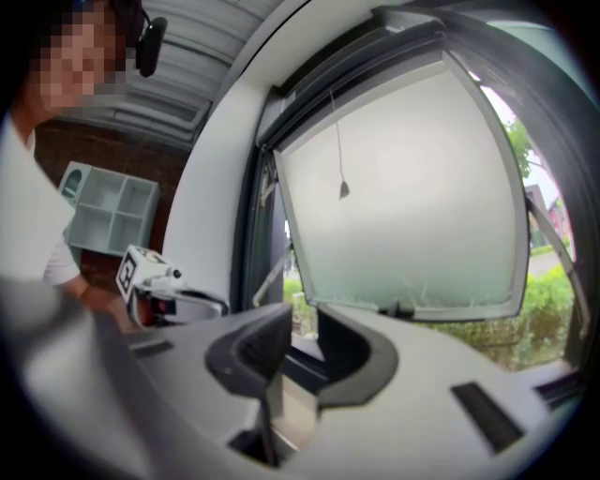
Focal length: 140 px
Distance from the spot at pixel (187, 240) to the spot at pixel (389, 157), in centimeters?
~70.5 cm

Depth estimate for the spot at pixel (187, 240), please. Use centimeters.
~40.5 cm

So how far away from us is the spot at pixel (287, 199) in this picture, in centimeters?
~64.9 cm

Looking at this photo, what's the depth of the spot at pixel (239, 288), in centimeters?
~47.8 cm

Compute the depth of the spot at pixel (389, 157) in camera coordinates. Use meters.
~0.353 m

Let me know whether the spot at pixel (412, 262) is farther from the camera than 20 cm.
yes

